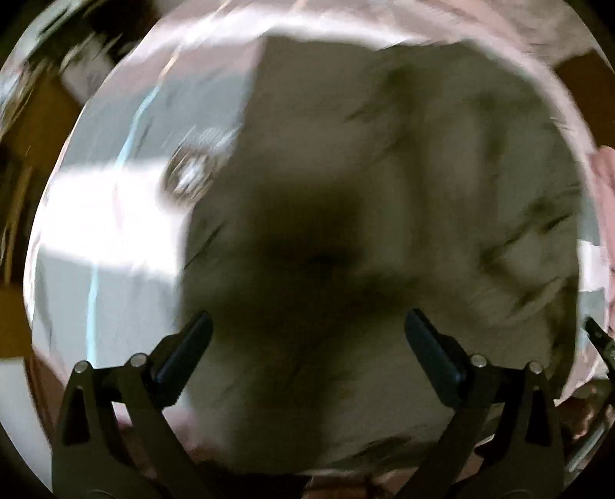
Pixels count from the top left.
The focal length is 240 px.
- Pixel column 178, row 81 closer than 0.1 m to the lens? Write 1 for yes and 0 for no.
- 0
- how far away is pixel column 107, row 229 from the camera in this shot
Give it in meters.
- About 0.200 m.
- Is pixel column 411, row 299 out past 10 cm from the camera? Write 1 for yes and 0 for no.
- 1
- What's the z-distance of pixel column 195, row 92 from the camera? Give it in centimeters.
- About 23.7 cm.
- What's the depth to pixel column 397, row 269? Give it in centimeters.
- About 19.1 cm.
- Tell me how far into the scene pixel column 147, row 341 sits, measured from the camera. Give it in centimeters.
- About 18.4 cm.
